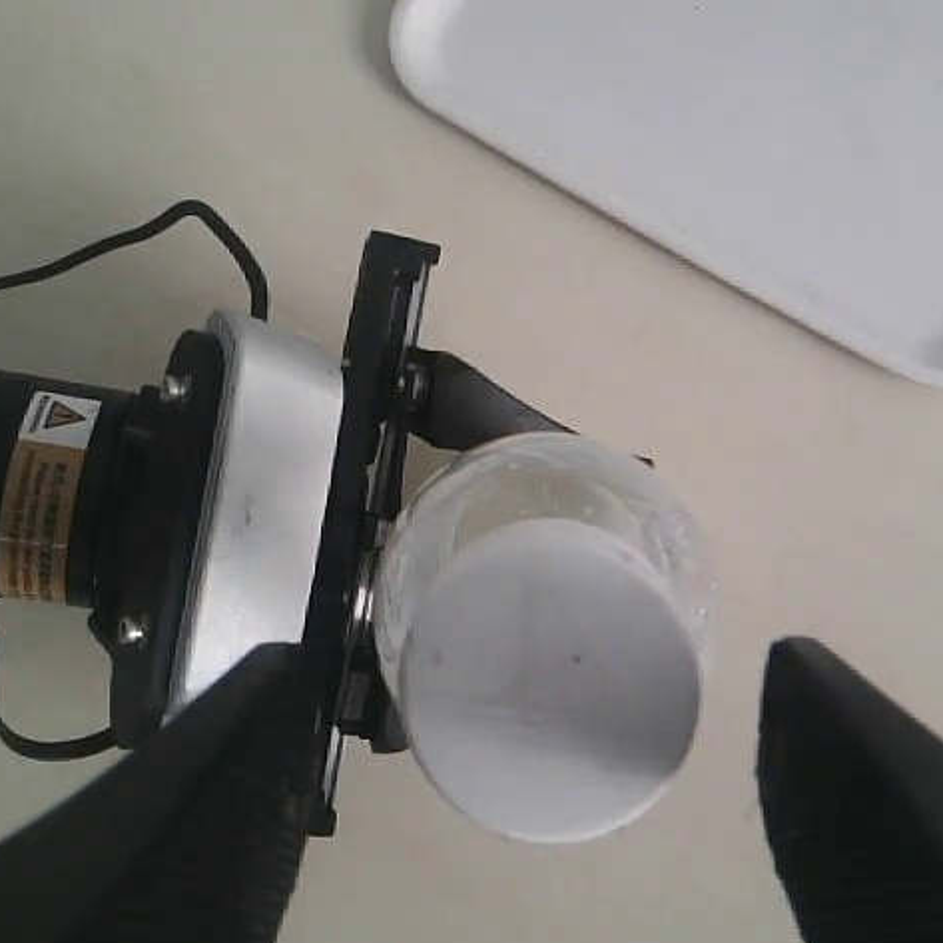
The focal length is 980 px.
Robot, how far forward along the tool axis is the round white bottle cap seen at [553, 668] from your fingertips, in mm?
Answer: 6 mm
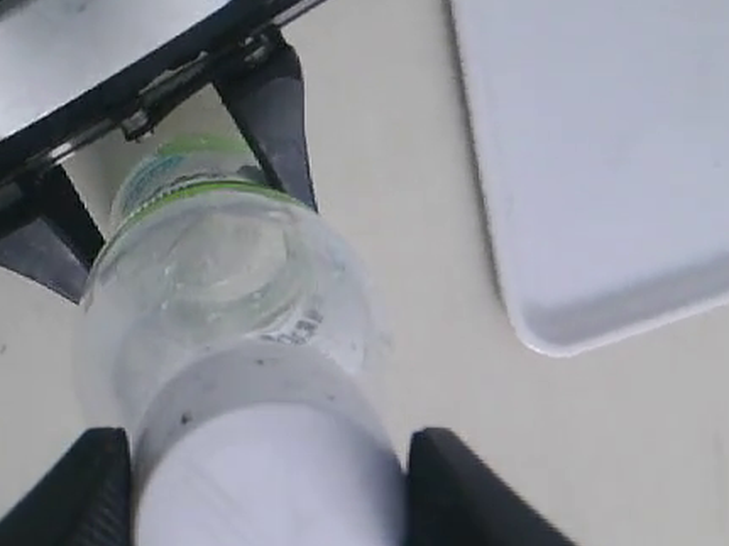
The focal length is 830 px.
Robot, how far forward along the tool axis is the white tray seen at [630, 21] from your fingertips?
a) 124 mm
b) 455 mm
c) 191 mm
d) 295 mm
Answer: d
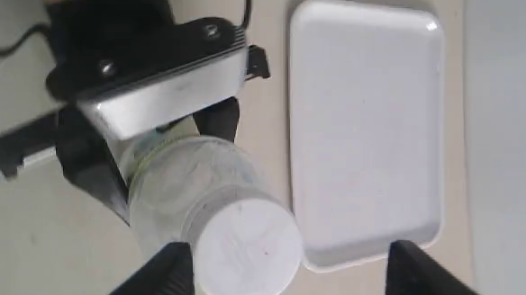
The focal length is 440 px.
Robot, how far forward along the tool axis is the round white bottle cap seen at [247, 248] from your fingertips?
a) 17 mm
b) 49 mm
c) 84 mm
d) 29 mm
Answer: d
